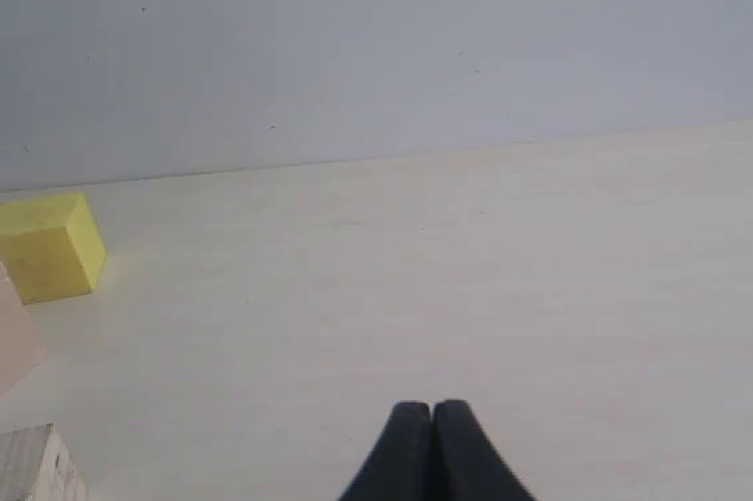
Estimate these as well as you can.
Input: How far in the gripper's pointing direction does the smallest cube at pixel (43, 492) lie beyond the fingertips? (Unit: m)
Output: around 0.142 meters
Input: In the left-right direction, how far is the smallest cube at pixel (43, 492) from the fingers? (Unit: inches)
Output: 6.6 inches to the left
